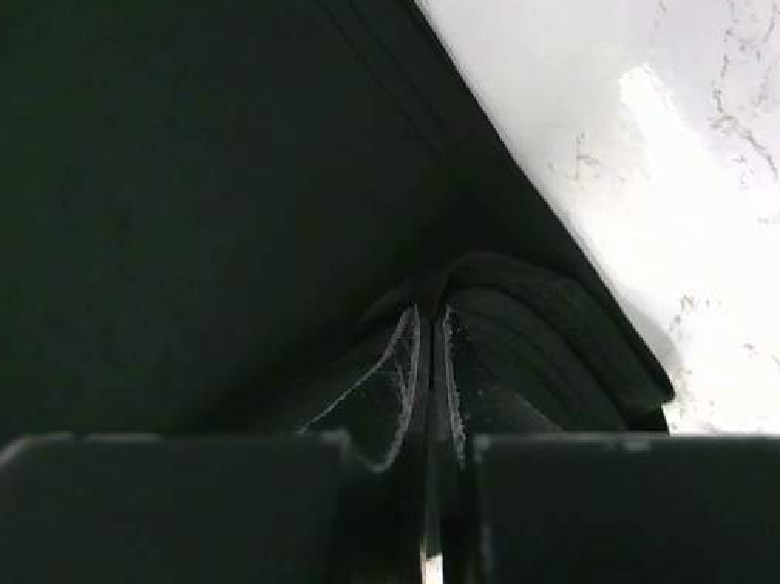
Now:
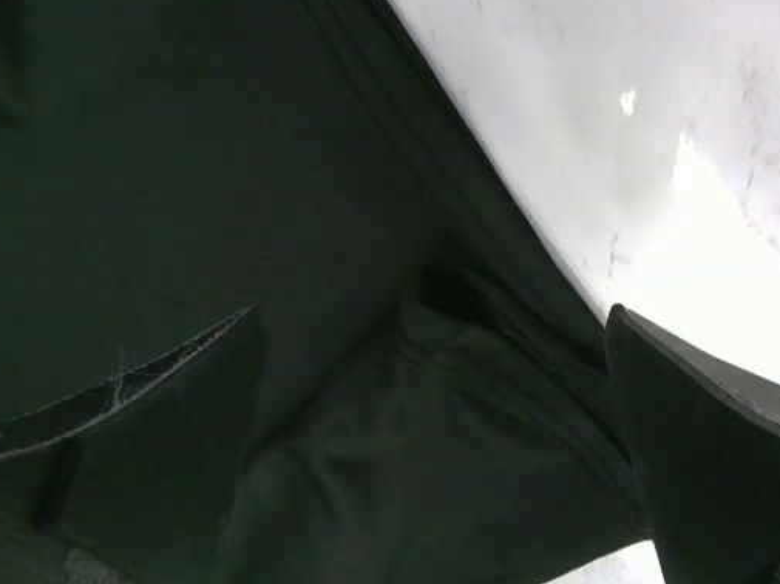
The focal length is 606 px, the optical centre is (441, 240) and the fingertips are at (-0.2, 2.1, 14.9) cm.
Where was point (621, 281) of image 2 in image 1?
[589, 187]
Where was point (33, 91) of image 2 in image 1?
out of view
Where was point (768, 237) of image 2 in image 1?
[744, 131]
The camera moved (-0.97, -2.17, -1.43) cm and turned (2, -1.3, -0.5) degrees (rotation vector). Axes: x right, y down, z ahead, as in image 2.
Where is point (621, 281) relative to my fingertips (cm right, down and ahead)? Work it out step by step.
Match in image 1: (589, 187)
Lens distortion: small
Without the rotation = (589, 187) rotated by (-2, 1.3, 0.5) degrees = (604, 209)
Parallax in y = 209 - 281 = -72 px
Pixels from centre = 209 - 240 = -31 px
Depth = (focal length × move down - pixels from centre × move ahead) / parallax = (606 × (-2.17) - (-31) × (-1.43)) / (-72) = (-1315.02 - 44.33) / (-72) = -1359.35 / (-72) = 18.9 cm
Right of the camera = (x - centre x) × depth / focal length = (621 - 441) × 18.9 / 606 = 5.6 cm
Down from the camera = (y - centre y) × depth / focal length = (281 - 240) × 18.9 / 606 = 1.3 cm
From the fingertips = (right, down, depth) - fingertips = (5.6, 1.3, 18.9) - (-0.2, 2.1, 14.9) = (5.8, -0.8, 4.0) cm
Between the fingers? no
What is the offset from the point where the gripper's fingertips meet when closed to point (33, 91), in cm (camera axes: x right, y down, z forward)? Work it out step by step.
Match in image 1: out of view, so can't triangulate
Depth ≈ 19.6 cm
Right of the camera ≈ -13.4 cm
Down from the camera ≈ -4.9 cm
From the fingertips = (right, down, depth) - fingertips = (-13.4, -4.9, 19.6) - (-0.2, 2.1, 14.9) = (-13.2, -7.0, 4.7) cm
Between the fingers? no
